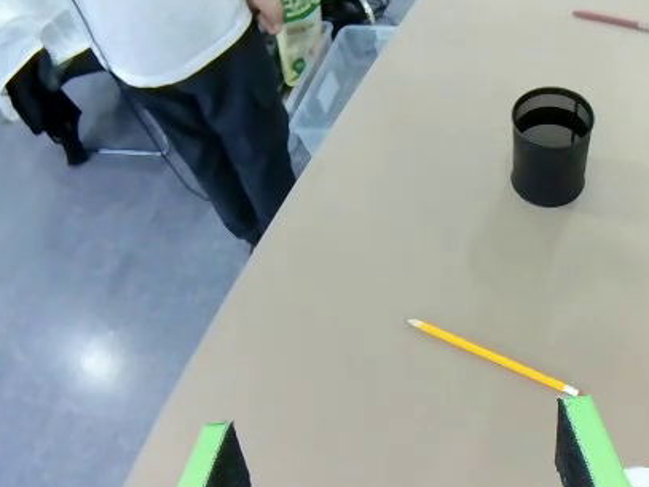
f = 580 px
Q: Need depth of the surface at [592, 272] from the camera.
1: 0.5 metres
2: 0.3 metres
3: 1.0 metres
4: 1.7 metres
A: 1
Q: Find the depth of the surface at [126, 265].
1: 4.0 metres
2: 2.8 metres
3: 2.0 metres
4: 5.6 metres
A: 3
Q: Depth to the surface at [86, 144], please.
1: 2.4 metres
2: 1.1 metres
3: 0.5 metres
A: 1
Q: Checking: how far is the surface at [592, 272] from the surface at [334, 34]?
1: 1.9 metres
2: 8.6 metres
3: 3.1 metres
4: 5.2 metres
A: 1
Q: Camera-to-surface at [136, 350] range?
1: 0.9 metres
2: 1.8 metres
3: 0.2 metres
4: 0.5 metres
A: 2
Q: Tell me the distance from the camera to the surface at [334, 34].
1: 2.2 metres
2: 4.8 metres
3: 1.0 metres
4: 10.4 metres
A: 1
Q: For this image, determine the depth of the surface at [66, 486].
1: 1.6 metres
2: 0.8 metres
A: 1
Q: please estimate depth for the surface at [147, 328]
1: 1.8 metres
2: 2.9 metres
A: 1
